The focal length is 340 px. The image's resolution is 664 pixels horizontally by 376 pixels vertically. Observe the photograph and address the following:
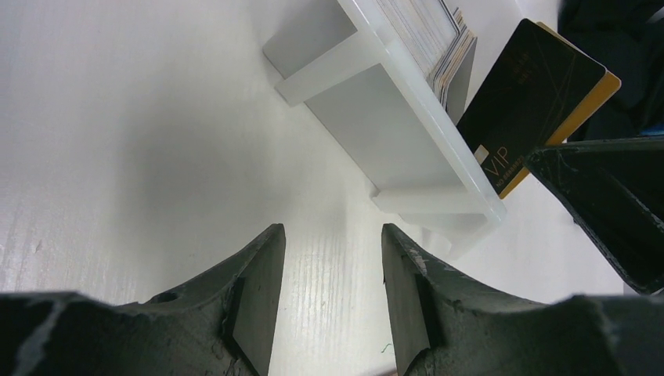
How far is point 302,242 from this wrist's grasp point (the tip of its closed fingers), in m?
0.045

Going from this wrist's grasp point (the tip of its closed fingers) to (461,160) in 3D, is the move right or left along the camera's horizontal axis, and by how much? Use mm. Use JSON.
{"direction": "right", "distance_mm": 56}

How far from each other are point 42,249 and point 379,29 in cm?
14.9

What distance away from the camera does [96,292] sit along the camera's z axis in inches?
5.23

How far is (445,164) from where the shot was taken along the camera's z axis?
0.533ft

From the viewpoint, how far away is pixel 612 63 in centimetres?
40.4

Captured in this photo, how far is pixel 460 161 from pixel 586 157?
0.061m

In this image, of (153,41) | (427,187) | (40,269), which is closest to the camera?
(40,269)

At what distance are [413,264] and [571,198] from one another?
0.378ft

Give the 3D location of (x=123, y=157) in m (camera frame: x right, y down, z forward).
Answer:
(-0.090, -0.013, 0.141)

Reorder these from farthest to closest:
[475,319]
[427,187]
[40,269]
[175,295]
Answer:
1. [427,187]
2. [40,269]
3. [175,295]
4. [475,319]

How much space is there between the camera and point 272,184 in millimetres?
181

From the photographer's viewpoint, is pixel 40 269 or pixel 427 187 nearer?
pixel 40 269

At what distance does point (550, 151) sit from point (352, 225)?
114mm

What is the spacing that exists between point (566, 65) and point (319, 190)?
0.463 feet

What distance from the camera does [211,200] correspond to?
16.1cm

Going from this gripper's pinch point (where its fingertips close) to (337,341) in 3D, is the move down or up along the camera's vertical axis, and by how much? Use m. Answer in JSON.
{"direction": "down", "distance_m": 0.071}

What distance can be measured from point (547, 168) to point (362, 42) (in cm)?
11.6

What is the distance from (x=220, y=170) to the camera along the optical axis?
165 millimetres

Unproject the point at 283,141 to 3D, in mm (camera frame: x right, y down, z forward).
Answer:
(-29, -26, 186)

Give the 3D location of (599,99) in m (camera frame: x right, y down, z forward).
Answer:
(0.121, -0.041, 0.154)

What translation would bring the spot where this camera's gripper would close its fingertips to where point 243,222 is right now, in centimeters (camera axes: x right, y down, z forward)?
(-4.5, -0.2, 2.1)

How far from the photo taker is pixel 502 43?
33.6 centimetres

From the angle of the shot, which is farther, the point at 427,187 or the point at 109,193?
the point at 427,187

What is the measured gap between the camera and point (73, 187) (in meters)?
0.130

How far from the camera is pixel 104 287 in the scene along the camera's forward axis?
134 millimetres

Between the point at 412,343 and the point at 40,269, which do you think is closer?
the point at 412,343
